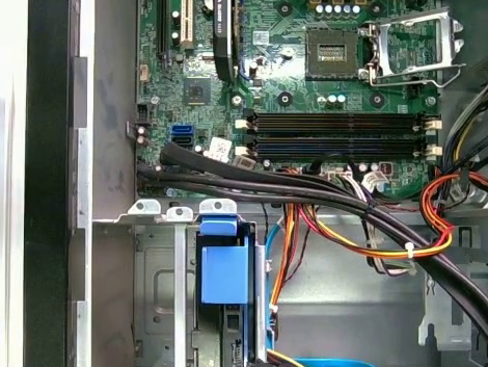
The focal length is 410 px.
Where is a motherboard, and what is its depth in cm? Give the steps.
Position in the image: (255, 51)
Endpoints: (139, 81), (425, 81)
Size in pixels = 425 - 139 = 286 px
True size ≈ 22.8 cm
Depth = focal length * true size / size in pixels = 410 * 22.8 / 286 = 32.7 cm
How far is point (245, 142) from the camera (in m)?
0.318
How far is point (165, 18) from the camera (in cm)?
32.5
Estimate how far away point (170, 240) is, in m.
0.345
